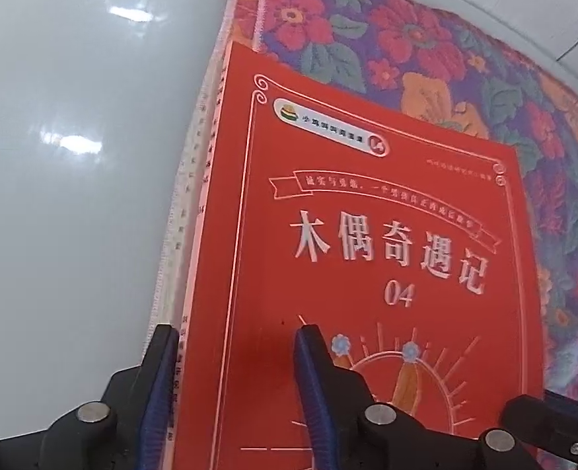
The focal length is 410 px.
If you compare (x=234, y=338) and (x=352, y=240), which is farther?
(x=352, y=240)

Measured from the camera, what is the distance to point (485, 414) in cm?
14.9

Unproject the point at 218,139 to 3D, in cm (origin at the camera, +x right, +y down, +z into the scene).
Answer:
(-2.5, -3.4, 14.2)

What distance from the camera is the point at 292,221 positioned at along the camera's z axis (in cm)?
14.6

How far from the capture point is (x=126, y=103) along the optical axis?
0.22m

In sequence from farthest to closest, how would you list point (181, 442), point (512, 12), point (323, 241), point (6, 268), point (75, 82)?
point (512, 12)
point (75, 82)
point (6, 268)
point (323, 241)
point (181, 442)

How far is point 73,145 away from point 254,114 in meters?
0.12

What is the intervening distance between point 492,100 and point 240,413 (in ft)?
1.10

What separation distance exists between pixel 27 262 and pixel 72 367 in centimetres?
6.1

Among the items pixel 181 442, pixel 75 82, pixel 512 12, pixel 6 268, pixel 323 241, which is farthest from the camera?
pixel 512 12

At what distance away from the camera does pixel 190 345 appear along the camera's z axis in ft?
0.37

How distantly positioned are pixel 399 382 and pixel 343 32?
24.9 cm

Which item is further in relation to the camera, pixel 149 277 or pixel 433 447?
pixel 149 277

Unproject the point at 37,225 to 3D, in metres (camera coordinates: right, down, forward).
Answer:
(-0.133, -0.005, 0.187)

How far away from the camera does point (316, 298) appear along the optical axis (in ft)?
0.46

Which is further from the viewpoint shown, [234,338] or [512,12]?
[512,12]

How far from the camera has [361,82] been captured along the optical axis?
26.7 centimetres

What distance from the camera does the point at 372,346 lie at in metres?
0.14

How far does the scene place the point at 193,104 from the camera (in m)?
0.23

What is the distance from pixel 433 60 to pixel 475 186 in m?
0.17

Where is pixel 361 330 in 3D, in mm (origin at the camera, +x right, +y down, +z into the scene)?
(27, 35, 144)

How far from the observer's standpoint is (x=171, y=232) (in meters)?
0.20

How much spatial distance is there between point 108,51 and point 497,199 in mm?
252
